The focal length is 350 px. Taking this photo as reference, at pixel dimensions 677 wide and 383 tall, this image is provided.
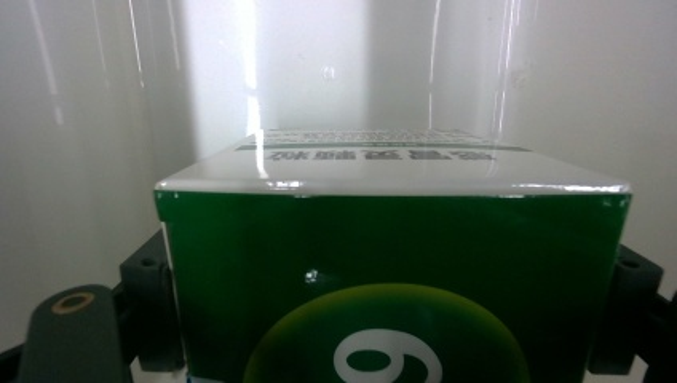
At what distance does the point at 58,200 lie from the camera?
0.502 ft

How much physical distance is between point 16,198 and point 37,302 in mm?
53

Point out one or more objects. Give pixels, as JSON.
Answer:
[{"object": "green box", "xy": [391, 280]}]

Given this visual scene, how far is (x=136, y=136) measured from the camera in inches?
5.82

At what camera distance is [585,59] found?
0.15 metres

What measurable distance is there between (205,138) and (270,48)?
47 mm

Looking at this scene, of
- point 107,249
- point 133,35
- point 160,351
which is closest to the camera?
point 160,351

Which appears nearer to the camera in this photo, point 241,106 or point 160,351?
point 160,351

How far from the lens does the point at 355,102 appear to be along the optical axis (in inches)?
5.87

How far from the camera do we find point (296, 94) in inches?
5.79

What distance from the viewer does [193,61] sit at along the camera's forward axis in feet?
0.47

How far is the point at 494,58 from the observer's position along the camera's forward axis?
0.15 m

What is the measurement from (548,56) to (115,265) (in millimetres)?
216

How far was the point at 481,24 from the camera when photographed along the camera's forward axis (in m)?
0.14

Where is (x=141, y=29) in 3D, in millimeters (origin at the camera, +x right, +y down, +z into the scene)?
(-78, -65, 137)

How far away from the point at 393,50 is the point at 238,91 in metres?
0.07

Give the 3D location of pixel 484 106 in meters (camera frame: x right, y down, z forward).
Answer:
(0.064, -0.037, 0.152)

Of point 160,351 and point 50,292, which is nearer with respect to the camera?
point 160,351
